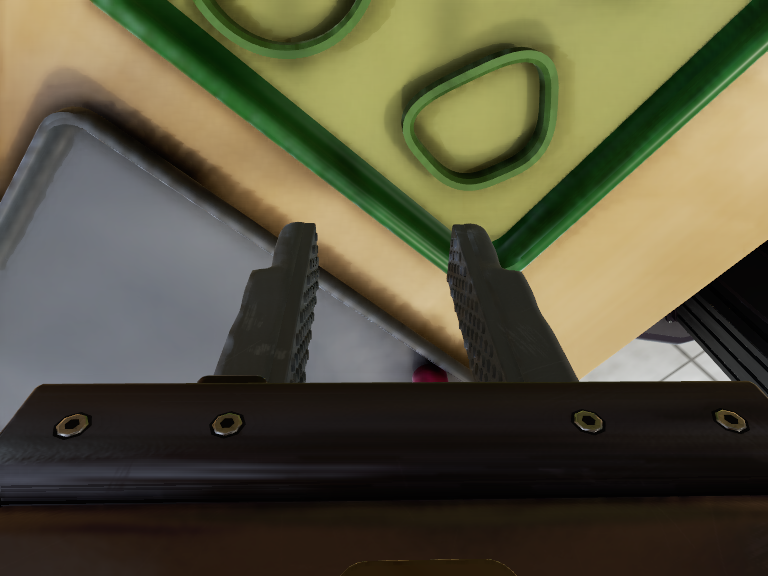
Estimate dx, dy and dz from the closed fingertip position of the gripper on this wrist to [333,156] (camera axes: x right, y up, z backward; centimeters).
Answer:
(-1.9, 3.8, -2.9)

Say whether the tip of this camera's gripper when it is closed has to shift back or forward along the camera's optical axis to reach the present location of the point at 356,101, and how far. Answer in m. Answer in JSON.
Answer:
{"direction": "forward", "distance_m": 0.024}

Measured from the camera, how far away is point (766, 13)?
17.3 centimetres

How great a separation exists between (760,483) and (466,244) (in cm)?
9.4

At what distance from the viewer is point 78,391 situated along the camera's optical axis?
0.075 meters

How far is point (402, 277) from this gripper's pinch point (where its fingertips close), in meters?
0.075

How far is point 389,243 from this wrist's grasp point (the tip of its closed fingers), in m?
0.065

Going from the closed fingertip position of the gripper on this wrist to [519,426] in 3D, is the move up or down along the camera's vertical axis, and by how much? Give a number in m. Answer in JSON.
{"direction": "down", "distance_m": 0.031}

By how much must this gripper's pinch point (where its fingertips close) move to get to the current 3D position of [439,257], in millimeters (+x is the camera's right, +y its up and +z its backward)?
(23, 1, -46)

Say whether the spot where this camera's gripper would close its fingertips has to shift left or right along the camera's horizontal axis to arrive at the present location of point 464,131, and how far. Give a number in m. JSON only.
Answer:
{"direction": "right", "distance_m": 0.031}

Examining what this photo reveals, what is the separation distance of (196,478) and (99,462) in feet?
0.043

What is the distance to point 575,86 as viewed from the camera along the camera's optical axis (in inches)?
7.39

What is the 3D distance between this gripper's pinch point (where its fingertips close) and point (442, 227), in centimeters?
5.9

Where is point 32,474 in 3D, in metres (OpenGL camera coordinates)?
(-0.043, -0.023, -0.063)

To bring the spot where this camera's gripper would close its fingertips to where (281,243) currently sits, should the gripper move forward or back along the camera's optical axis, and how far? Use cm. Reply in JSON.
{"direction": "back", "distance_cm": 1.9}

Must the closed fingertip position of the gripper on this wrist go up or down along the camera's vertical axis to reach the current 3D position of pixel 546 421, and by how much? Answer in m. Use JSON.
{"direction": "down", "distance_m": 0.031}

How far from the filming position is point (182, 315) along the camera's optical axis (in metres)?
0.238

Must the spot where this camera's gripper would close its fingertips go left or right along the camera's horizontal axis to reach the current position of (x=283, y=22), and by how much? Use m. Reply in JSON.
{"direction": "left", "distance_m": 0.034}

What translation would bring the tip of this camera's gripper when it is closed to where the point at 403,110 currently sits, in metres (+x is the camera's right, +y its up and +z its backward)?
(0.007, 0.054, -0.026)

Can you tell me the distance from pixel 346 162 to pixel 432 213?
0.137ft
